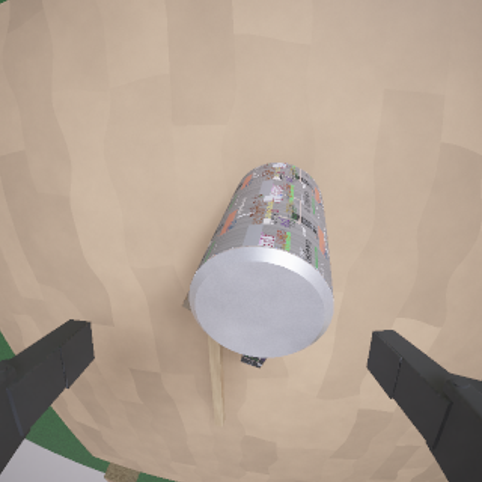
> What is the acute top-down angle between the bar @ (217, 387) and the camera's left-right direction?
89 degrees
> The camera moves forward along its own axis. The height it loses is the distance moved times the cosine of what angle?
32 degrees
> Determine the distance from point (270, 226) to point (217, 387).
0.284 meters
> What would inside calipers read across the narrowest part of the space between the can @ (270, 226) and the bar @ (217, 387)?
0.098 meters
